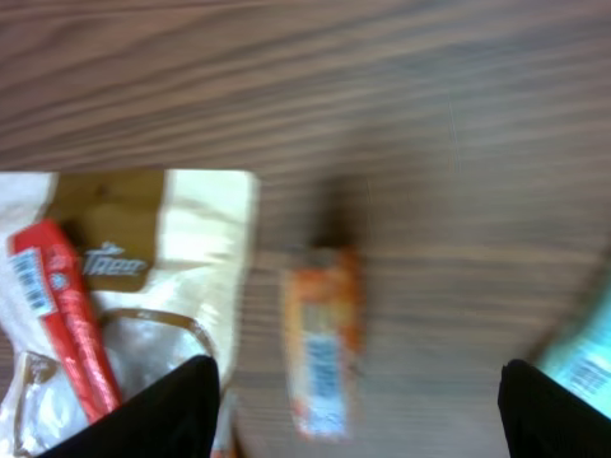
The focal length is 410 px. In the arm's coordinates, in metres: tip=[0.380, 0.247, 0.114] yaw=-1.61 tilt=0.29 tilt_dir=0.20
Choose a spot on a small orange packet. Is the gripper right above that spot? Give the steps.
Small orange packet: pixel (320, 275)
Spot straight below the gripper: (380, 261)
Offset right in the picture ≈ -0.022 m
Offset up in the picture ≈ 0.005 m (measured in the arm's xy plane; from this camera angle, the point appears below the landing spot)
Picture right, in the arm's axes = (cos(yaw), sin(yaw)) = (cos(-1.61), sin(-1.61)) = (-0.039, -0.999)
Picture up, in the arm's axes = (-sin(yaw), cos(yaw)) = (0.999, -0.039)
Move = offset right × picture right + offset up × picture up = -0.022 × (-0.039, -0.999) + 0.005 × (0.999, -0.039) = (0.006, 0.022) m
New position = tip + move = (0.380, 0.247) + (0.006, 0.022) = (0.386, 0.269) m
Distance to move = √(0.006² + 0.022²) = 0.023 m
Lined up (within 0.02 m)? 0.023 ≥ 0.02, so no
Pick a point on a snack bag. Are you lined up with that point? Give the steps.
Snack bag: pixel (153, 223)
Spot straight below the gripper: (380, 261)
Offset right in the picture ≈ -0.114 m
Offset up in the picture ≈ 0.020 m
Picture right, in the arm's axes = (cos(yaw), sin(yaw)) = (cos(-1.61), sin(-1.61)) = (-0.039, -0.999)
Picture up, in the arm's axes = (-sin(yaw), cos(yaw)) = (0.999, -0.039)
Move = offset right × picture right + offset up × picture up = -0.114 × (-0.039, -0.999) + 0.020 × (0.999, -0.039) = (0.024, 0.113) m
New position = tip + move = (0.380, 0.247) + (0.024, 0.113) = (0.404, 0.360) m
Distance to move = √(0.024² + 0.113²) = 0.116 m
Lined up (within 0.02 m)? 0.116 ≥ 0.02, so no
